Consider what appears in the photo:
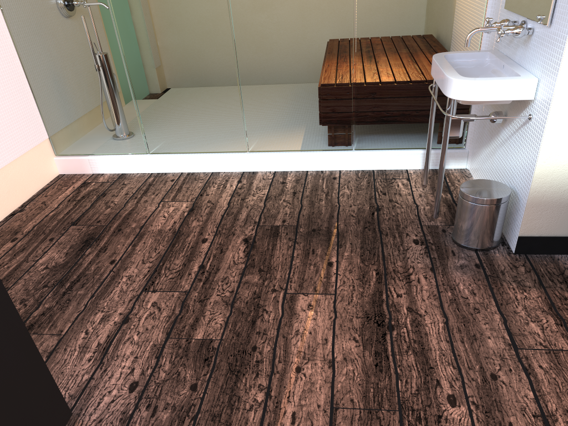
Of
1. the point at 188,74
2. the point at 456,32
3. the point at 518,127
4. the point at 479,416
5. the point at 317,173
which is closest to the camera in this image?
the point at 479,416

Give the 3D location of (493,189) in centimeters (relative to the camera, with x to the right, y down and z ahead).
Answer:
(94, -19, 220)

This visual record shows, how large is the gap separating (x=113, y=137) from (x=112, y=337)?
1.77 meters

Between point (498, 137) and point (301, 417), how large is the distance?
69.1 inches

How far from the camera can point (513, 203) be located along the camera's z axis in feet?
7.39

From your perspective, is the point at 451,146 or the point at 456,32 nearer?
the point at 456,32

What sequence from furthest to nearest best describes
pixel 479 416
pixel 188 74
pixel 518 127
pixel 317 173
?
pixel 317 173, pixel 188 74, pixel 518 127, pixel 479 416

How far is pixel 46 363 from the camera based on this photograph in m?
1.83

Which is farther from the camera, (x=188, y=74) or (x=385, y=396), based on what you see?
(x=188, y=74)

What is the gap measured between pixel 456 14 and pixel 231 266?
5.97 ft

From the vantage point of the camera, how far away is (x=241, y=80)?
2974 mm

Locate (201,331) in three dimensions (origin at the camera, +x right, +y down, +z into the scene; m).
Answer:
(-0.33, 0.39, 1.93)

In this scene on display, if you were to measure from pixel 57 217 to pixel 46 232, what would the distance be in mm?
182

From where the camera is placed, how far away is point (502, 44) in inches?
96.4

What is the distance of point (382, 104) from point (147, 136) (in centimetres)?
152

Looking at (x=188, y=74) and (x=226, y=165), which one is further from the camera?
(x=226, y=165)

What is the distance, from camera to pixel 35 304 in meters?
2.15

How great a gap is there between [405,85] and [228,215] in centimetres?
128

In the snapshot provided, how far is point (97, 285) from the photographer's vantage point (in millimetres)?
2236

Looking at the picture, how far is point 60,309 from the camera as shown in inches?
82.8

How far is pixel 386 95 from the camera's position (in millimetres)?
2932

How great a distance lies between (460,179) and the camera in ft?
9.73

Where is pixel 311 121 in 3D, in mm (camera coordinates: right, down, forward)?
(172, -693, 3070)
